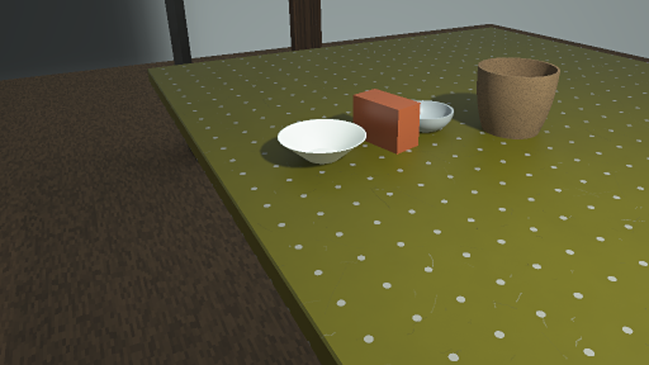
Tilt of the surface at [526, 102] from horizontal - 84 degrees
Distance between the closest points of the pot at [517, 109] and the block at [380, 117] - 99 mm
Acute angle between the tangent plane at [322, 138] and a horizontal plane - 41 degrees
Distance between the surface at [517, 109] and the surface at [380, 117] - 181 mm
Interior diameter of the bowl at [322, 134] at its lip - 107 mm
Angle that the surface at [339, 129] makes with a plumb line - 49 degrees
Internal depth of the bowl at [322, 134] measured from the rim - 28 mm
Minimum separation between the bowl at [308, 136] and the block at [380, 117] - 19 mm
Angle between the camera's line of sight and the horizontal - 28 degrees
